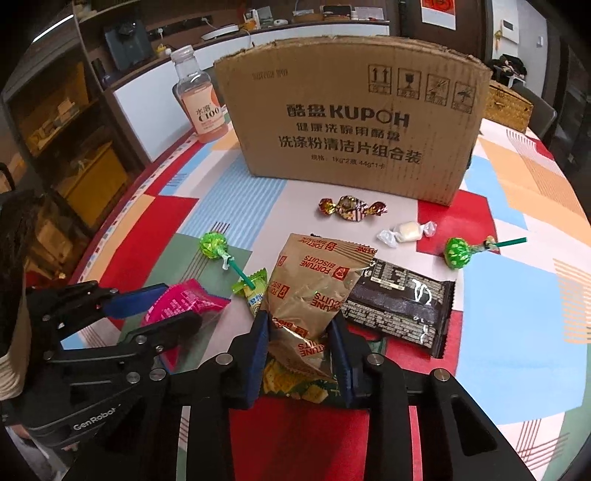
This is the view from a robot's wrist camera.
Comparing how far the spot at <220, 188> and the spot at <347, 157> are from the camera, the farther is the spot at <220, 188>.
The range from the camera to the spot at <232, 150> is 32 cm.
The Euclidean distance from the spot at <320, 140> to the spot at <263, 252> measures 12 cm.
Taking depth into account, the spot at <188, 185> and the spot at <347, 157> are 22 cm apart.
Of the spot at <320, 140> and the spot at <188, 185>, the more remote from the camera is the spot at <188, 185>.
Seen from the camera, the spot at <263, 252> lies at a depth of 20 cm.
